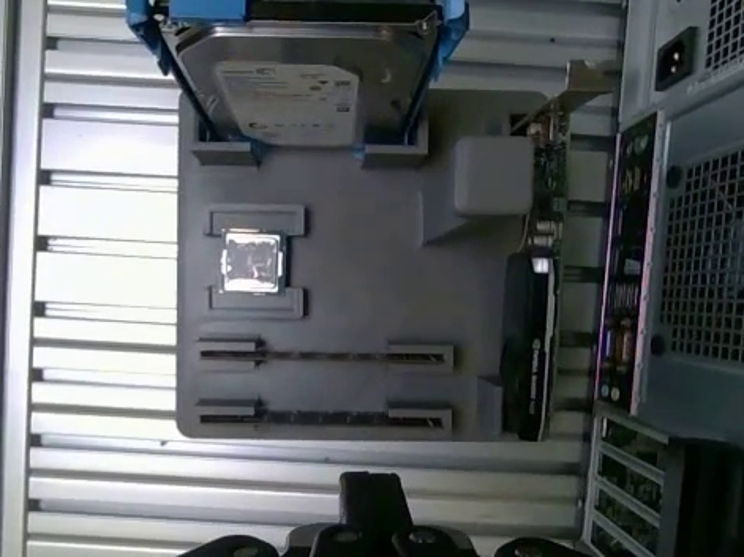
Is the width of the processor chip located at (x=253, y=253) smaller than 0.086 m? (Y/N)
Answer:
Y
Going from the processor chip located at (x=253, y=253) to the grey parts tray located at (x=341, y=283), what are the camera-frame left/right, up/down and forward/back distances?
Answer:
Right by 0.050 m, then down by 0.016 m, then forward by 0.012 m
